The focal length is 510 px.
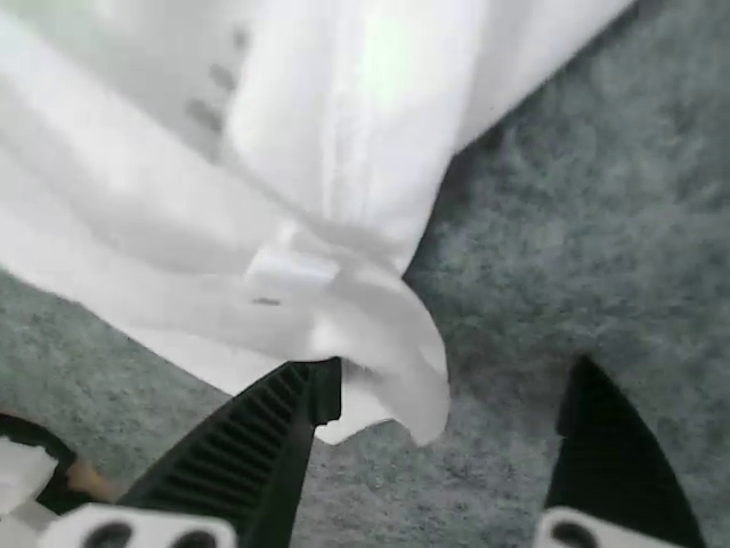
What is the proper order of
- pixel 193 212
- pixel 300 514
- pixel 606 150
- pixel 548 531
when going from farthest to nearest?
1. pixel 300 514
2. pixel 193 212
3. pixel 606 150
4. pixel 548 531

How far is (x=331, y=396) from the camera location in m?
0.123

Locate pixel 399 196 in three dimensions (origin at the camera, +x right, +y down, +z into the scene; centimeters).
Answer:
(0.4, -1.4, 9.6)

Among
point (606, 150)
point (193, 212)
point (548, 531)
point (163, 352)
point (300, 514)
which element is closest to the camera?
point (548, 531)

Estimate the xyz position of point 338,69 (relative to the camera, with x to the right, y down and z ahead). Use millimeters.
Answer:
(-6, -34, 85)

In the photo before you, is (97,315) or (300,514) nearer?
(97,315)

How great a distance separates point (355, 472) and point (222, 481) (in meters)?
0.087

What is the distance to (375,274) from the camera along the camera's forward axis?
0.111m

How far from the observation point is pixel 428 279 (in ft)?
0.384

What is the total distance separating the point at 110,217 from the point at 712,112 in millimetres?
124

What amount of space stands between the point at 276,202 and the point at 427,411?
0.060 metres

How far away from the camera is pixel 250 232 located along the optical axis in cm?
11.4

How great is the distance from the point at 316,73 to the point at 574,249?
2.40 inches

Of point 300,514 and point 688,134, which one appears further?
point 300,514

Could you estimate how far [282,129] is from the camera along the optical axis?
9.5 centimetres

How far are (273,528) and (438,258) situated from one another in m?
0.062

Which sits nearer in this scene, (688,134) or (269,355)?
(688,134)

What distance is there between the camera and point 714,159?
0.090 m

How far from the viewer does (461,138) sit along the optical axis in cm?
8.7

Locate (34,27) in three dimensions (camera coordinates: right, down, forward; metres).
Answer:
(-0.068, -0.049, 0.101)

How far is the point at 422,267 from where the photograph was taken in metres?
0.116

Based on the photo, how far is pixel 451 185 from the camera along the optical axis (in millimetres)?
103

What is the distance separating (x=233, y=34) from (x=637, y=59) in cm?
7.0
